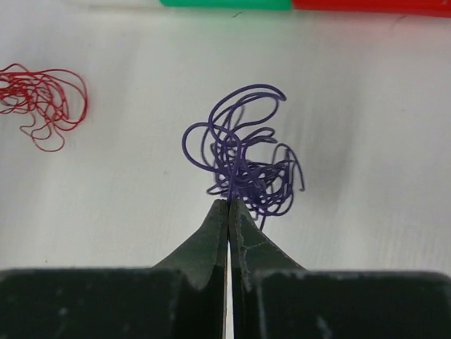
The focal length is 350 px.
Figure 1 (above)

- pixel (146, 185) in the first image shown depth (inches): 13
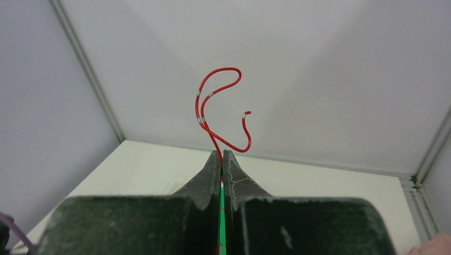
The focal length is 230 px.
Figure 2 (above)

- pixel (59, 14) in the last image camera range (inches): 31
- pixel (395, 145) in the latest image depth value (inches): 28
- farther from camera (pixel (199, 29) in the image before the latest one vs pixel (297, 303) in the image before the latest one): pixel (199, 29) in the image before the latest one
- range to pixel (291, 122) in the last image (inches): 31
